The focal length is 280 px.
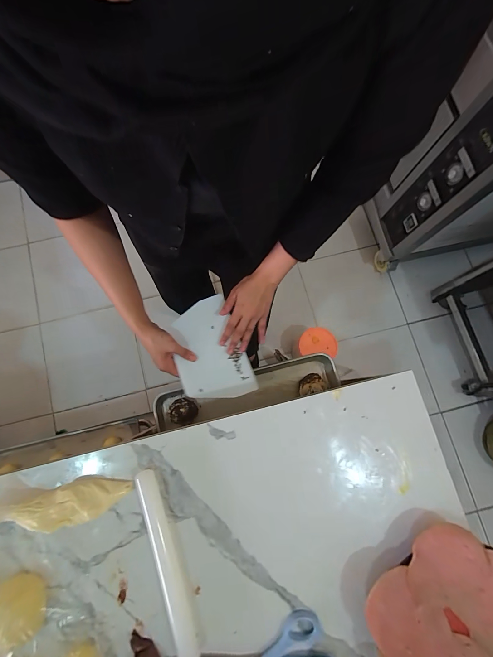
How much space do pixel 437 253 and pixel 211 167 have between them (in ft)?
5.414

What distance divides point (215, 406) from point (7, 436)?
1.127m

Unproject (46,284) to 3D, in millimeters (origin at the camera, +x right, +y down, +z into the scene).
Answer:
(-939, -199, 1259)

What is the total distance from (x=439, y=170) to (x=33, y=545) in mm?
1352

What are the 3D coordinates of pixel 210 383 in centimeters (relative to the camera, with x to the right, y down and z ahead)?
(-6.9, 10.4, 50.9)

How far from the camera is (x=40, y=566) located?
1.059 feet

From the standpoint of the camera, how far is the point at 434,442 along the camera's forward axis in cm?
42.2

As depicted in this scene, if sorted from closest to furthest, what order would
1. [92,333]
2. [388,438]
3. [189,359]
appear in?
[388,438], [189,359], [92,333]

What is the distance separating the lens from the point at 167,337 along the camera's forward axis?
481 millimetres

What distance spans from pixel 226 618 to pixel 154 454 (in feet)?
0.731

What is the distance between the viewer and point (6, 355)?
1263mm

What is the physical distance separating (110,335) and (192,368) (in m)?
0.982

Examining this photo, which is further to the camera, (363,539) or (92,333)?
(92,333)

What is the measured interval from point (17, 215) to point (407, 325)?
2028mm

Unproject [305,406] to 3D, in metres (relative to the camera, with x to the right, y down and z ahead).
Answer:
(0.083, 0.117, 0.415)

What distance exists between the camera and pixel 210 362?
0.517 meters

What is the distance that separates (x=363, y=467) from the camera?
40.2cm

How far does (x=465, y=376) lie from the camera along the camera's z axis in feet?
4.441

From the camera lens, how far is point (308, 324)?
4.370ft

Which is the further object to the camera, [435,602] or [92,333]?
[92,333]

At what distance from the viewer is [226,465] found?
15.08 inches

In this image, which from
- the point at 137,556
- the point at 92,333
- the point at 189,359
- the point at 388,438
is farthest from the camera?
the point at 92,333
